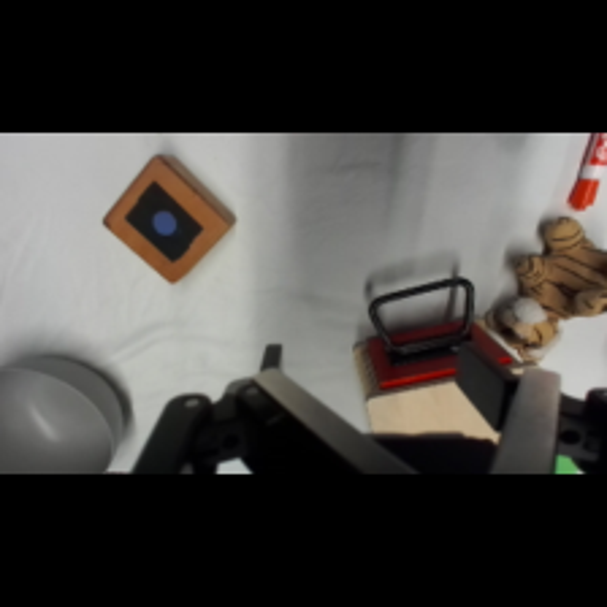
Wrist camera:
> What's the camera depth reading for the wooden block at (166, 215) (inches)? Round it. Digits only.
12
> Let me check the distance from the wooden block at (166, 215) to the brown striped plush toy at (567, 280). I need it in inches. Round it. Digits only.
16
